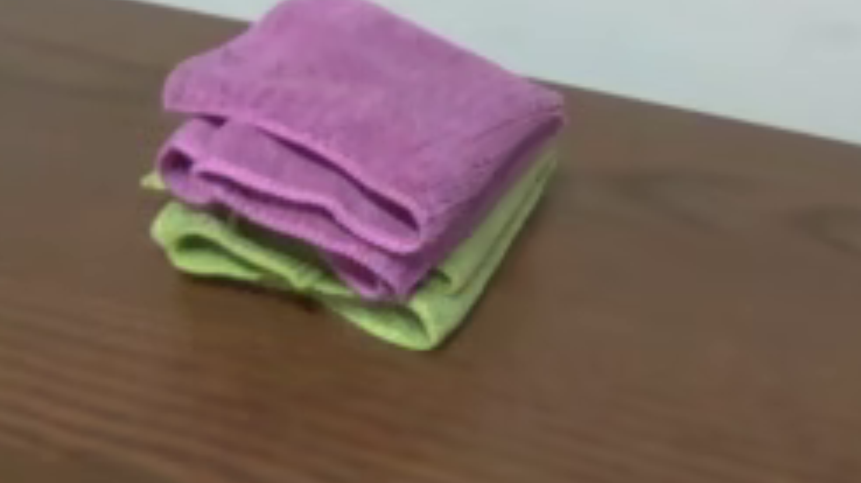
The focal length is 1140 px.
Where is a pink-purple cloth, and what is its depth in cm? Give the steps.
Location: (358, 134)
Edges: (197, 56), (485, 208)
Size in pixels = √((485 - 197)² + (208 - 56)²) = 326 px
Actual size ≈ 11.8 cm
Depth = focal length · actual size / size in pixels = 1140 · 11.8 / 326 = 41.3 cm
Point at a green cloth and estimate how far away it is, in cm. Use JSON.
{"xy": [211, 243], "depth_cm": 41.2}
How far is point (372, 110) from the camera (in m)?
0.400
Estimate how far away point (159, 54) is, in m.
0.591
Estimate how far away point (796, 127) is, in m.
0.635
